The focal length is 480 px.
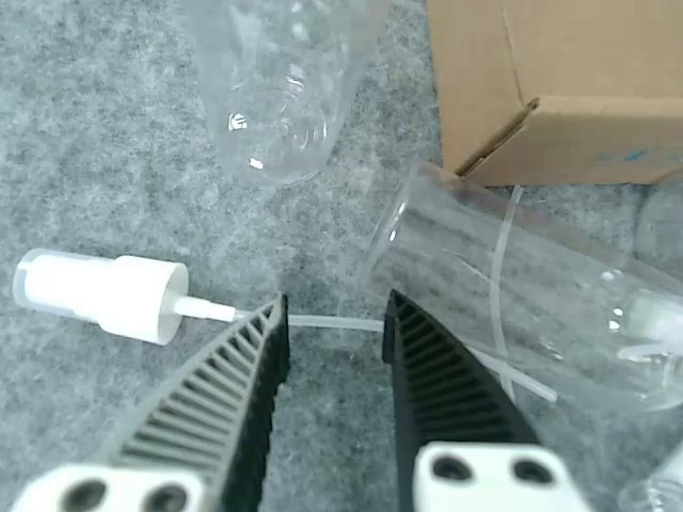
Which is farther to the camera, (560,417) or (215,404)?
(560,417)

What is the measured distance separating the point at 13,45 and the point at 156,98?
5.9cm

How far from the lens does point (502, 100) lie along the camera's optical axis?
0.449ft

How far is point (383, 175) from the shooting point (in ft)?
0.59

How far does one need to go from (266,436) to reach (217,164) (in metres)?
0.10

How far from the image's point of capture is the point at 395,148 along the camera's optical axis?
0.18 metres

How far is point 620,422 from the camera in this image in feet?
0.54

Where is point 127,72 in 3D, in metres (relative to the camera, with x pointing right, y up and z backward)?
(-0.081, 0.071, -0.183)

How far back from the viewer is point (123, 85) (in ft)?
0.60

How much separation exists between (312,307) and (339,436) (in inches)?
1.71

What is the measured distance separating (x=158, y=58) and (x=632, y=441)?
0.721 feet

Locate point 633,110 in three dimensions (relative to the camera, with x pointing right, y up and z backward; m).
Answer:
(0.076, 0.038, -0.125)

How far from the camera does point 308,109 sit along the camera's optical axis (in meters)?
0.17

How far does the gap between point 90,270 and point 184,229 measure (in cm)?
3.4

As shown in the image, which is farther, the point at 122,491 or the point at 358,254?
the point at 358,254

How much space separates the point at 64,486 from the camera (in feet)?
0.24

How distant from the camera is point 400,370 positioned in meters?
0.11

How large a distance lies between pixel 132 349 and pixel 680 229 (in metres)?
0.20

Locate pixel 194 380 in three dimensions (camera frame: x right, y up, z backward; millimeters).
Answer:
(-31, -26, -102)

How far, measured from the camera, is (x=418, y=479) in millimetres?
75

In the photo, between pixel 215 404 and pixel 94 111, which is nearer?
pixel 215 404
